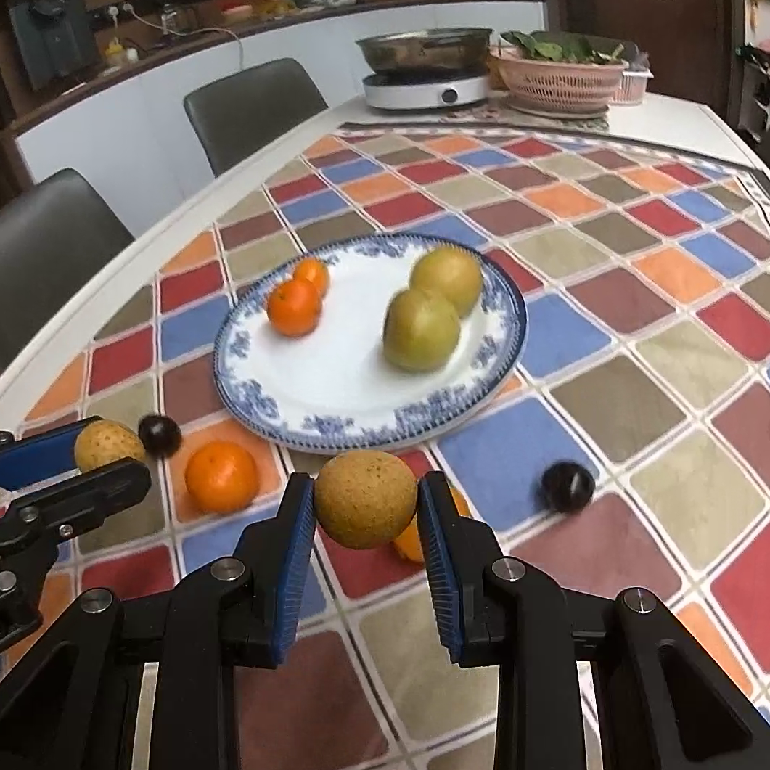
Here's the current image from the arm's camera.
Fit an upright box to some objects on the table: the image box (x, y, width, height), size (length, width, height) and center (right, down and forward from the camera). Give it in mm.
- dark round fruit: [541, 461, 54, 52], [23, 20, 24], [87, 52, 198] mm

